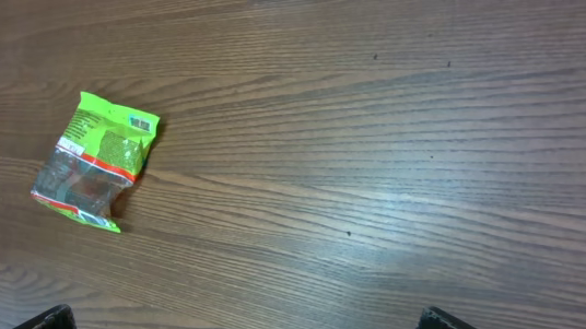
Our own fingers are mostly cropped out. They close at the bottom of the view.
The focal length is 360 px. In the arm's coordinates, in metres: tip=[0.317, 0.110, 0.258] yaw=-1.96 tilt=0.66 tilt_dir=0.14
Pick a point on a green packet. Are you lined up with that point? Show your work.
Green packet: at (92, 167)
Spot straight below the gripper: (346, 264)
Gap right in the image: about -0.300 m
Gap up in the image: about 0.112 m
Image right, in the arm's axes = (cos(yaw), sin(yaw)) = (cos(-1.96), sin(-1.96)) = (-0.379, -0.925)
Image up, in the arm's axes = (-sin(yaw), cos(yaw)) = (0.925, -0.379)
Move = gap right * image right + gap up * image up = -0.300 * (-0.379, -0.925) + 0.112 * (0.925, -0.379) = (0.217, 0.235) m
Goal = tip + move = (0.317, 0.110) + (0.217, 0.235) = (0.534, 0.345) m
Distance to move = sqrt(0.217^2 + 0.235^2) = 0.320 m
Lined up (within 0.02 m)? 0.320 >= 0.02, so no
